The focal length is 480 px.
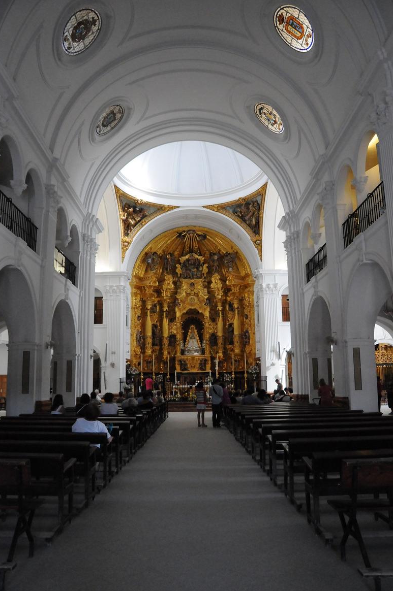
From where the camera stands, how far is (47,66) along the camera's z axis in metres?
11.4

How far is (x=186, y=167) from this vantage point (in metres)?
26.9

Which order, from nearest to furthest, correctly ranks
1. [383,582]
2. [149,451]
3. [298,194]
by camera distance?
[383,582], [149,451], [298,194]

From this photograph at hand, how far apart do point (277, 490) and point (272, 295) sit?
20.8m

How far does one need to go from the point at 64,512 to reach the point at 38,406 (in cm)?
734

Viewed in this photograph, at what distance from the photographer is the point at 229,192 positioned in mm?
26315

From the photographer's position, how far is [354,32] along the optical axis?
1003 cm

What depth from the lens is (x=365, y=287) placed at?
1227cm

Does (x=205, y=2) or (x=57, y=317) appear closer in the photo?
(x=205, y=2)

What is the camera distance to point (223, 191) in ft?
86.7

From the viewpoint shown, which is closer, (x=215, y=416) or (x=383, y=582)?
(x=383, y=582)

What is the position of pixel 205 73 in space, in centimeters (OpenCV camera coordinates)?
(26, -670, 1460)

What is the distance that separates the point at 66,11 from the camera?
10.6 meters

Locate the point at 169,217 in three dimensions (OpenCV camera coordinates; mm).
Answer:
(-1540, -4463, 27619)

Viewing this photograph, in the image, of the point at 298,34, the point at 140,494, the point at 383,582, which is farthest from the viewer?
the point at 298,34

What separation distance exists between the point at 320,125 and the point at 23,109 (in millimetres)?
7783

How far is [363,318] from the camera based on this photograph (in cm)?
1248

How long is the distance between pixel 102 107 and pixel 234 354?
1807cm

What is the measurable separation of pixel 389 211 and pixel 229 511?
257 inches

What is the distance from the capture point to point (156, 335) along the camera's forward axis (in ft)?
100.0

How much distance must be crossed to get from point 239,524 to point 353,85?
32.9 feet

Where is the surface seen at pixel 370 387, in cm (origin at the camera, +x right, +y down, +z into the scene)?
(430, 228, 1187)

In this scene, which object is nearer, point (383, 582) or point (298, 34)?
point (383, 582)
